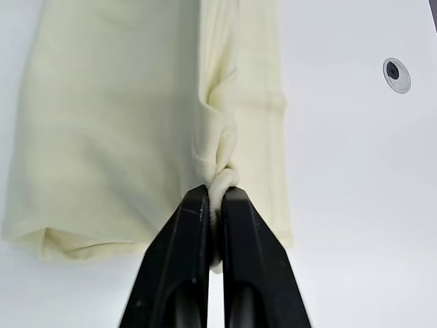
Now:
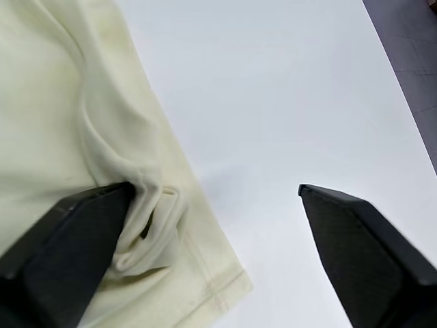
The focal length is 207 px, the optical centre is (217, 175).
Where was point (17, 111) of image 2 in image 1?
[251, 136]
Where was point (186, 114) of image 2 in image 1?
[306, 153]
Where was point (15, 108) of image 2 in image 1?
[251, 135]
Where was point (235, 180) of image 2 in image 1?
[321, 195]
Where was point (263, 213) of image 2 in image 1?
[331, 219]
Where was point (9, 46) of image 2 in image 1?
[253, 109]
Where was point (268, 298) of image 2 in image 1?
[319, 261]
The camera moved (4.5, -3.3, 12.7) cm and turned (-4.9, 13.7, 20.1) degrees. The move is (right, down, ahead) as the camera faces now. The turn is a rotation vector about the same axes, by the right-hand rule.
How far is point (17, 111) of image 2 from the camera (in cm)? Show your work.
Match in image 1: (251, 136)
Lens distortion: small
Without the rotation = (251, 136) rotated by (4.9, -13.7, -20.1) degrees = (183, 117)
Disparity in x = 183 - 17 = 166 px
Pixels from centre = 183 - 217 = -34 px
Depth = (focal length · move right - pixels from centre · move ahead) / disparity = (207 · 4.5 - (-34) · 12.7) / 166 = (931.5 - (-431.8)) / 166 = 1363.3 / 166 = 8.2 cm
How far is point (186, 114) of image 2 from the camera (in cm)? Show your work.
Match in image 1: (306, 153)
Lens distortion: small
Without the rotation = (306, 153) rotated by (4.9, -13.7, -20.1) degrees = (239, 117)
Disparity in x = 239 - 186 = 53 px
Pixels from centre = 239 - 217 = 22 px
Depth = (focal length · move right - pixels from centre · move ahead) / disparity = (207 · 4.5 - 22 · 12.7) / 53 = (931.5 - 279.4) / 53 = 652.1 / 53 = 12.3 cm
